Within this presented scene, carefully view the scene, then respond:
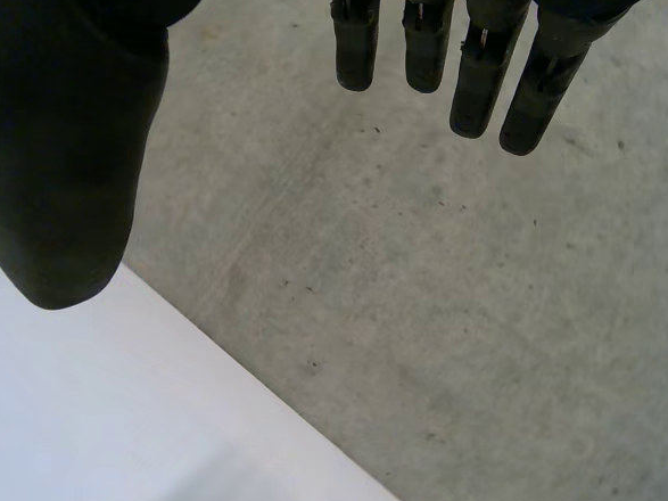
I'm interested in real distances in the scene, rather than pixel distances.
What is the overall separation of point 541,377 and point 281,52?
24.45 inches

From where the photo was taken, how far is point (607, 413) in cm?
60.3

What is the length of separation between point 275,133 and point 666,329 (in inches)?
24.37

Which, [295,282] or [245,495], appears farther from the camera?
[295,282]

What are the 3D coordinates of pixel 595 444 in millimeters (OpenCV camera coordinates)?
(358, 265, 606)

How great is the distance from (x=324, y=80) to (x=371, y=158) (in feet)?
0.474

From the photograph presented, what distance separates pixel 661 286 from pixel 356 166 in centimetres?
44.8

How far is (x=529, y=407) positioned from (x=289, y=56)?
0.633 meters

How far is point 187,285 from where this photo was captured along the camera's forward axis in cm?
74.5

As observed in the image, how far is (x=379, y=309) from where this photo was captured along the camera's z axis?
0.675 metres

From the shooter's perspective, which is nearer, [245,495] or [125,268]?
[245,495]

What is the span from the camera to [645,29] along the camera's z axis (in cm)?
59.0

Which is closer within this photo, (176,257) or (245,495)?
(245,495)

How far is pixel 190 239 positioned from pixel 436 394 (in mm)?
458

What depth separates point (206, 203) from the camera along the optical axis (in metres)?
0.736

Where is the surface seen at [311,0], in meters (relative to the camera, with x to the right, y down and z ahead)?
(-0.036, -0.390, 0.693)

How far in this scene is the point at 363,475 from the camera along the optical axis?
0.663 metres

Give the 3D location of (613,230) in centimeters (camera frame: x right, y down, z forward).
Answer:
(38.1, -2.7, 60.1)

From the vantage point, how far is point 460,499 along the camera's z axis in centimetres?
64.8

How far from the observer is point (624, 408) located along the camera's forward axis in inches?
23.53

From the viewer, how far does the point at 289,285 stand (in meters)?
0.706
